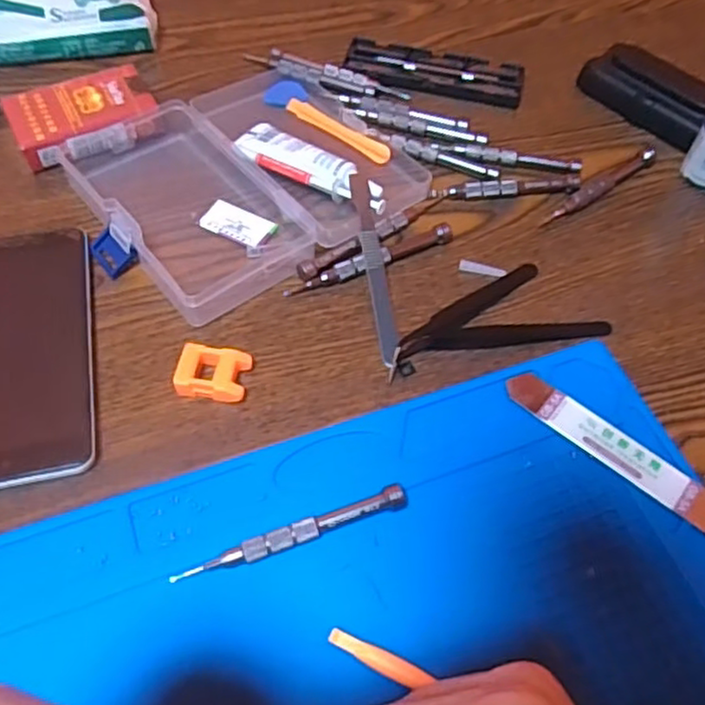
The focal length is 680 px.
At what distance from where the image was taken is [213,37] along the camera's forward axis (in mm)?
517

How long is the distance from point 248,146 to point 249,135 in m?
0.014

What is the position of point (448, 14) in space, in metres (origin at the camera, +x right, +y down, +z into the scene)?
(0.077, -0.271, 0.545)

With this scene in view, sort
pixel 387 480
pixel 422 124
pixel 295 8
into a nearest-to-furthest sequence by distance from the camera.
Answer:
pixel 387 480 → pixel 422 124 → pixel 295 8

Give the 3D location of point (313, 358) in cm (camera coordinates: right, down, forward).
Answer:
(-2.0, 0.3, 35.7)

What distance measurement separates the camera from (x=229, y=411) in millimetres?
336

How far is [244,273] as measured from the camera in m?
0.382

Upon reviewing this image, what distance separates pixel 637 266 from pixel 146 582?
31.8cm

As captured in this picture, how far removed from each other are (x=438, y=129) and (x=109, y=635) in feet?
1.160

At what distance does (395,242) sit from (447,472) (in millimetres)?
148

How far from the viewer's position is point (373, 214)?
395 millimetres

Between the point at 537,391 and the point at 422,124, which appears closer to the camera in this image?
the point at 537,391

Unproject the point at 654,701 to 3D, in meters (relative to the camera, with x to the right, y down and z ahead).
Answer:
(0.121, 0.140, 0.272)

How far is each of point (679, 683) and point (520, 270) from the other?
22.0 cm

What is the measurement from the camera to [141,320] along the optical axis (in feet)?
1.204

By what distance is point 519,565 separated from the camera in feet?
0.975

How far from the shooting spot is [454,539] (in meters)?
0.304

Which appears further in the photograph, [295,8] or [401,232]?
[295,8]

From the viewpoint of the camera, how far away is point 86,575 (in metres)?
0.287

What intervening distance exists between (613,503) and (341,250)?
195 millimetres

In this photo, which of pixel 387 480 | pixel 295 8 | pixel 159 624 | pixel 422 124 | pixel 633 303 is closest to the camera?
pixel 159 624

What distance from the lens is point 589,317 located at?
38.0cm

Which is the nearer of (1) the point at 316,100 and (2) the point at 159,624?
(2) the point at 159,624
